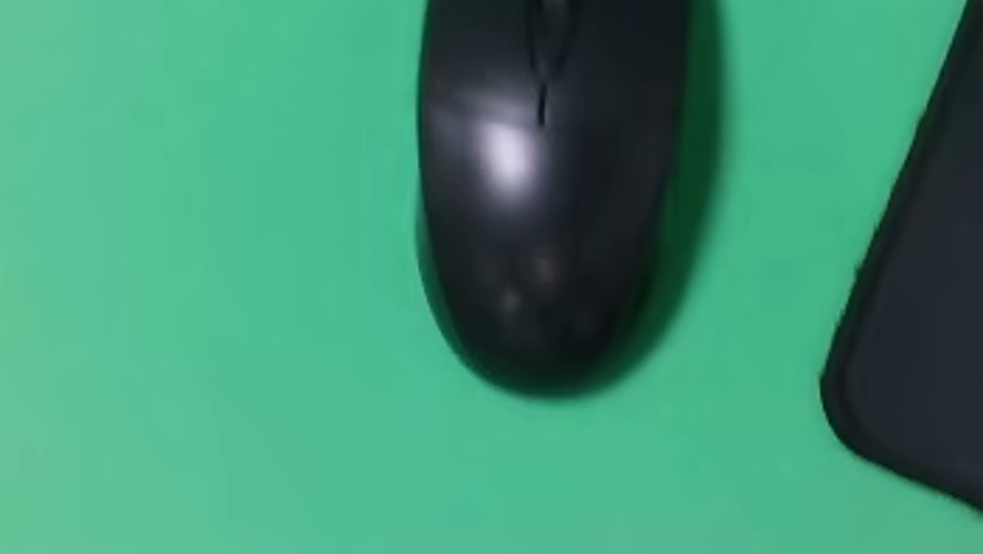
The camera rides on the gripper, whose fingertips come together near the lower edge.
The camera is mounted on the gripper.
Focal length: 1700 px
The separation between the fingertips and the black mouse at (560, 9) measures 24.0 centimeters.
